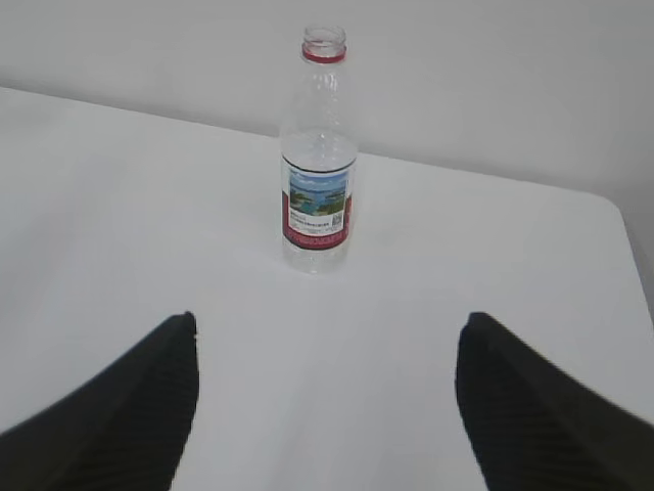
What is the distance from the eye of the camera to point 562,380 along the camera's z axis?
0.280ft

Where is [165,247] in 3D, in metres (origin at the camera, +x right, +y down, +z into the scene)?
(-0.160, 0.020, 0.489)

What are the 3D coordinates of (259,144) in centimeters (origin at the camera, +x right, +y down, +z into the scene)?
(-8.8, -10.2, 62.6)

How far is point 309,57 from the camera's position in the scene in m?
0.345

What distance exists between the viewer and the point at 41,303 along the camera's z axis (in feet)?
1.424

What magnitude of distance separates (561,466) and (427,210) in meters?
0.485

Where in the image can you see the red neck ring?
[324,53]

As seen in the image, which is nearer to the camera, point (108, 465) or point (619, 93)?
point (108, 465)

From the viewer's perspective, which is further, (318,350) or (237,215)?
(237,215)

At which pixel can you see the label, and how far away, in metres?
(318,212), 0.416 metres

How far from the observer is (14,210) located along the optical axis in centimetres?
51.8

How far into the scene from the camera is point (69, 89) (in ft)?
2.311

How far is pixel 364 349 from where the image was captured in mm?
414

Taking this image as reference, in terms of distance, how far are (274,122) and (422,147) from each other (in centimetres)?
19.6

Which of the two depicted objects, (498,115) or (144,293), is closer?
(144,293)

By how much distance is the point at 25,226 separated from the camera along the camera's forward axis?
19.74 inches

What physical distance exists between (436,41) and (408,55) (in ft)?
0.112

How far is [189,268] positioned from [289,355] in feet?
0.441

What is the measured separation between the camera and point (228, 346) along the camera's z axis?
41.1cm
